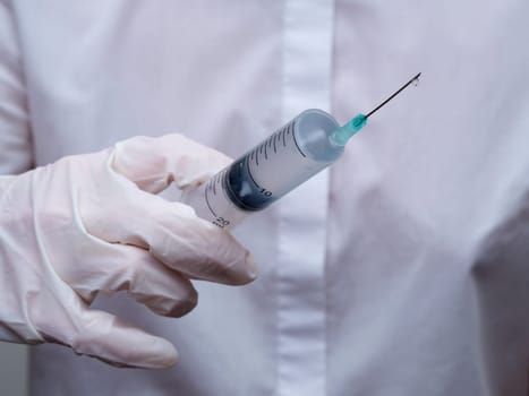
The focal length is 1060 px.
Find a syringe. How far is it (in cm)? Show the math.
Location: (275, 165)
Endpoints: (198, 215), (418, 77)
Size in pixels = sqrt((418 - 198)**2 + (215 - 77)**2) = 260 px
Real size ~ 9.5 cm
Depth = focal length * real size / size in pixels = 1060 * 9.5 / 260 = 38.7 cm
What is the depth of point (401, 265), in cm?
43.8
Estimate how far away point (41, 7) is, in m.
0.450
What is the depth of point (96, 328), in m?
0.407
